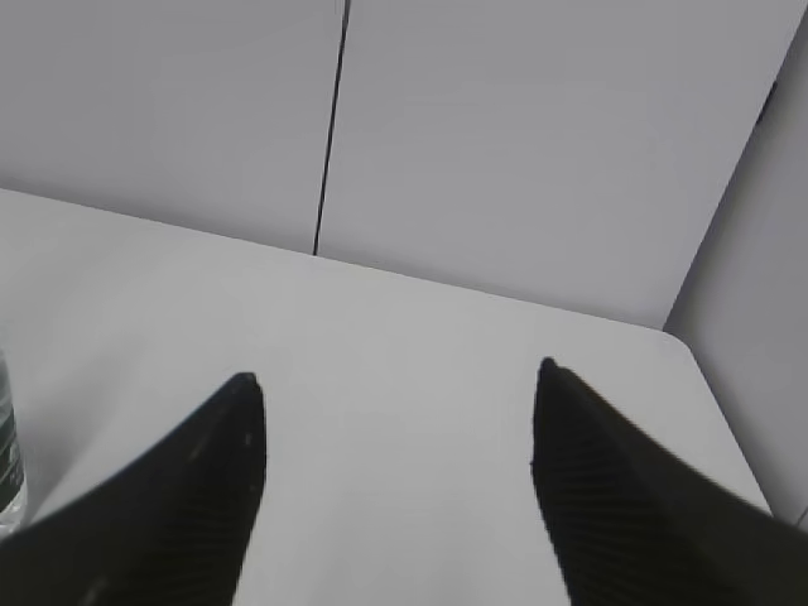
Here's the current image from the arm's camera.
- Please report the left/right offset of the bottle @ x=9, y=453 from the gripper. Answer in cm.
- Left 19.2 cm
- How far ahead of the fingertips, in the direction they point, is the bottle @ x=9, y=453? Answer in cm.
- 15.2 cm
